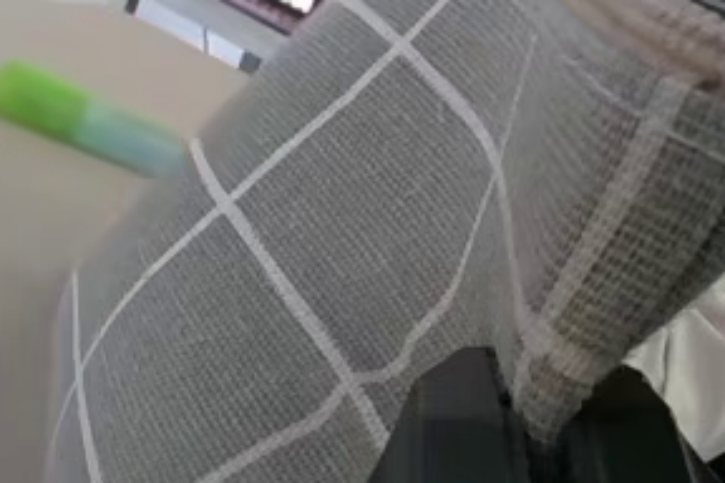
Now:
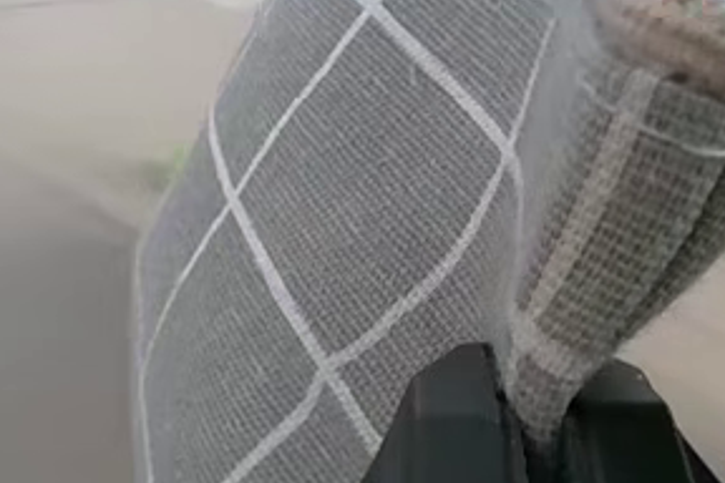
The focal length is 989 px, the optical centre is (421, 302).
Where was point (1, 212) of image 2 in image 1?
out of view
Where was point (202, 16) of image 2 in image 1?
[36, 10]
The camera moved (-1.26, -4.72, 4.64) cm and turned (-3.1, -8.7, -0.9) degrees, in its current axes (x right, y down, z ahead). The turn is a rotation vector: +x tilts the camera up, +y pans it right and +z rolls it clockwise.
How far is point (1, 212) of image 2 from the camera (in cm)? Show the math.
Same point in image 1: out of view, so can't triangulate
Depth by eye ≈ 25.8 cm
